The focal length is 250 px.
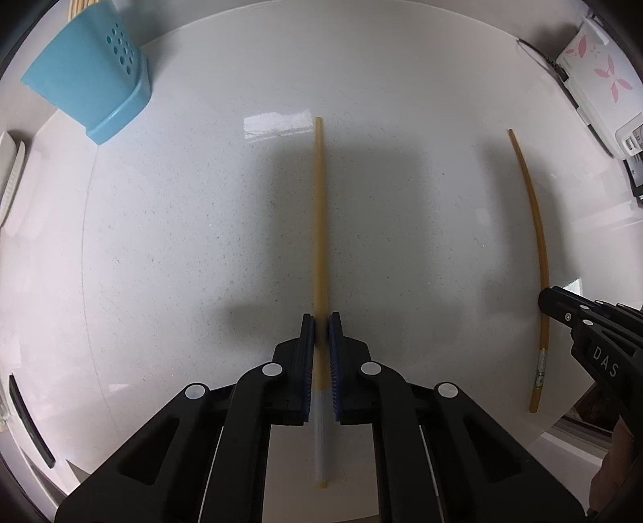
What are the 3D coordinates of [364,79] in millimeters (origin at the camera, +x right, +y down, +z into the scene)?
(35, -142, 148)

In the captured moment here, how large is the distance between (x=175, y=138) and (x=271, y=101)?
0.074 m

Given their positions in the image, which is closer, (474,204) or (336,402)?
(336,402)

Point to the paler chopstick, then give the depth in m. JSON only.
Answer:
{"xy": [320, 209], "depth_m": 0.134}

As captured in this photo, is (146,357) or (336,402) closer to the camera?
(336,402)

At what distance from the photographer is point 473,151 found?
0.141 m

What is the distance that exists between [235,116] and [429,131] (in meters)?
0.136

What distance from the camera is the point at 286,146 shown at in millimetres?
139

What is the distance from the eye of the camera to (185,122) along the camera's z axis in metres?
0.143

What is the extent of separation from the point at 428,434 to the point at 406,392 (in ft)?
0.061

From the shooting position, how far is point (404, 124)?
14.2cm

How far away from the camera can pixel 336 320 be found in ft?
0.370

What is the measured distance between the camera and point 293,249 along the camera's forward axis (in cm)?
13.1

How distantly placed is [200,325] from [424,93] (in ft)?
0.743

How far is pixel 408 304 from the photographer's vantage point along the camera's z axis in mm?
127

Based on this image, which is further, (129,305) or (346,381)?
(129,305)

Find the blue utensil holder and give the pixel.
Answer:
(89, 77)

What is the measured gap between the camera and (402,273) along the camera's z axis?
12.9 cm

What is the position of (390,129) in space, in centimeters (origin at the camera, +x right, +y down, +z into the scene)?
(4.7, -9.0, 14.1)
